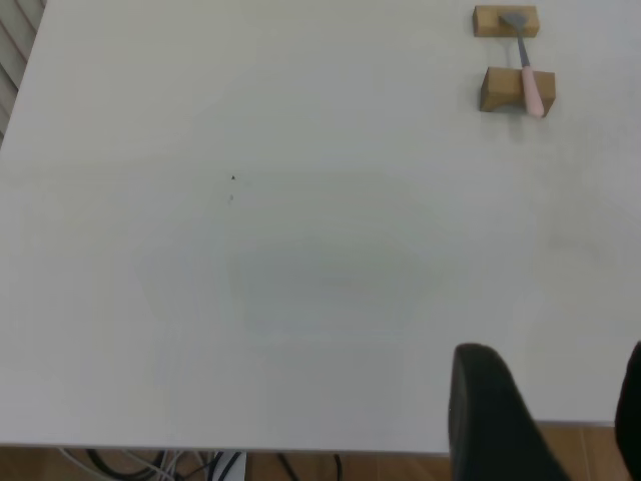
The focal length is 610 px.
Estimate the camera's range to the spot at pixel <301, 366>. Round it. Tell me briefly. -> 47 centimetres from the camera.
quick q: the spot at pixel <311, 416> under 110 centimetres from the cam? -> Yes
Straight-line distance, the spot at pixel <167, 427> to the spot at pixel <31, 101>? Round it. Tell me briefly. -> Looks like 34 centimetres.
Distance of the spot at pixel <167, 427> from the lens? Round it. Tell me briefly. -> Depth: 45 centimetres.
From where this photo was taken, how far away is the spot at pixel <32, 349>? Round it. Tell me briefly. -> Looks like 48 centimetres.
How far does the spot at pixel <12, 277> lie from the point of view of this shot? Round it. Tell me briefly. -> About 50 centimetres from the camera.
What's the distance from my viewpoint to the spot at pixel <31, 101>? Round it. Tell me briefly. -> Around 58 centimetres.
